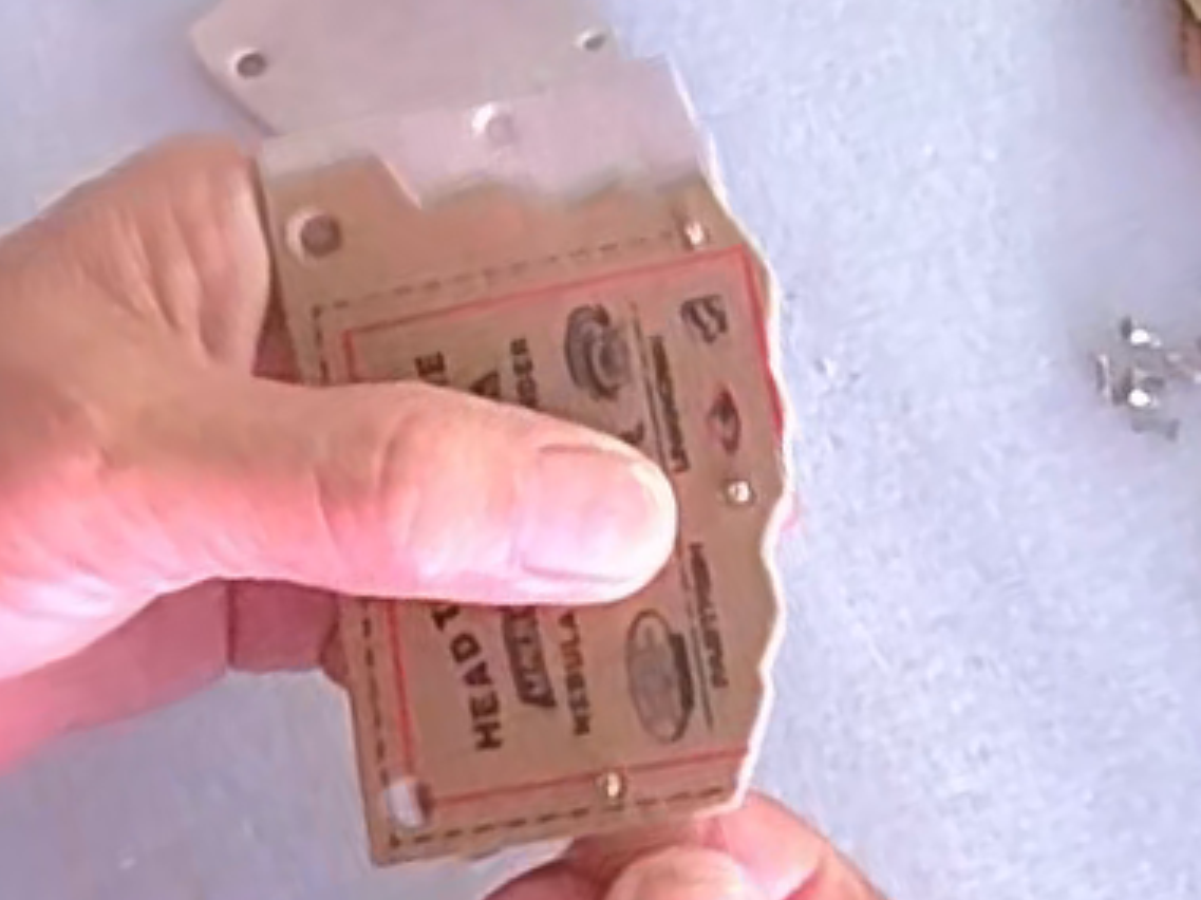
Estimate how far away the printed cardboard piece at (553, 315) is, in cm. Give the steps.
Edges: (492, 100), (614, 834)
True span ≈ 8.4 cm
Span in the image = sqrt((614 - 492)^2 + (834 - 100)^2) = 744 px
Focal length ≈ 1780 px
Depth = focal length * true span / span in the image = 1780 * 8.4 / 744 = 20.1 cm
